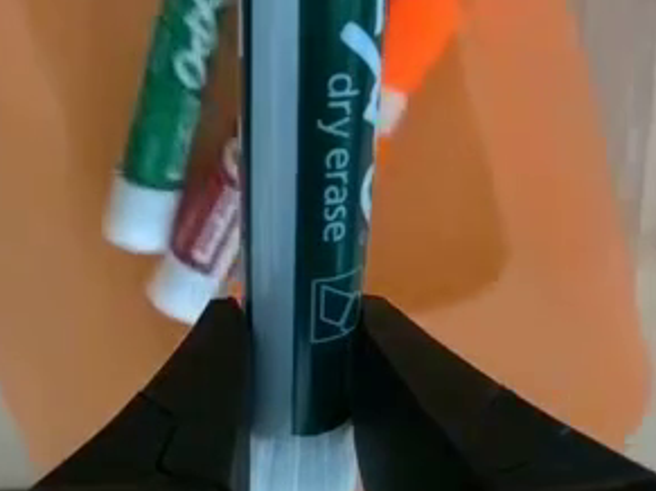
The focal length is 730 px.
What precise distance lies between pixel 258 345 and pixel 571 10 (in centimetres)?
13.8

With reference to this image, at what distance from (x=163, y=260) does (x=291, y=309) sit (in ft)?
0.389

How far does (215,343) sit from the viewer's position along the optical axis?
87 millimetres

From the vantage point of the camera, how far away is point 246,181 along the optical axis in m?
0.096

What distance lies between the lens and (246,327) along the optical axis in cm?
9.4

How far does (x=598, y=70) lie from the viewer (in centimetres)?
19.7

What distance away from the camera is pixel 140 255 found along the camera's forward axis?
21.2cm

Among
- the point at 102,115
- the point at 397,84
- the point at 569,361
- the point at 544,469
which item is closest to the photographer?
the point at 544,469

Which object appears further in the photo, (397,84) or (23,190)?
(23,190)

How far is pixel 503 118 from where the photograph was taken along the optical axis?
20.1 centimetres

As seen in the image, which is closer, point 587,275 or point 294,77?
point 294,77

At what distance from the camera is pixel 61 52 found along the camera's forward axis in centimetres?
19.2

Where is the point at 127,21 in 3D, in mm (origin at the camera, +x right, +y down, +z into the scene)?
(-54, -60, 189)

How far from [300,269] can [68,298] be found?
0.143m

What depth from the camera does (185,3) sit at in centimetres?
17.7

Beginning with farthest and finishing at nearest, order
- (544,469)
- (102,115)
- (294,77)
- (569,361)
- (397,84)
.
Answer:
(569,361)
(102,115)
(397,84)
(294,77)
(544,469)

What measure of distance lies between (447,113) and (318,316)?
0.382 feet

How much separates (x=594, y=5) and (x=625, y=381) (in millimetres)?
108

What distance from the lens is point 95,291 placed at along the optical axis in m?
0.216

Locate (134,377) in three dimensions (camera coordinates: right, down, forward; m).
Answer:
(-0.061, 0.041, 0.225)

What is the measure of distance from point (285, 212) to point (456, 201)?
122mm

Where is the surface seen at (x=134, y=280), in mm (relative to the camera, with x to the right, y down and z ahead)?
(-58, 10, 214)
